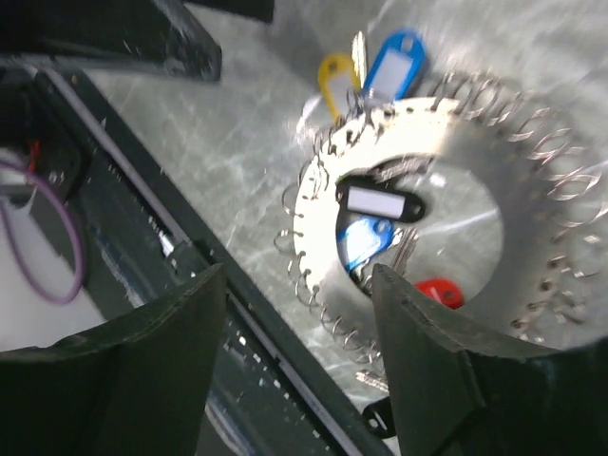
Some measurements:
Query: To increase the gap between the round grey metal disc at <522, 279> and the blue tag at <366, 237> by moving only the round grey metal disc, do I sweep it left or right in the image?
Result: Right.
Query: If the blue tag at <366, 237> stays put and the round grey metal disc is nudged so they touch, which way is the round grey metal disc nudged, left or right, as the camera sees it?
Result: Left.
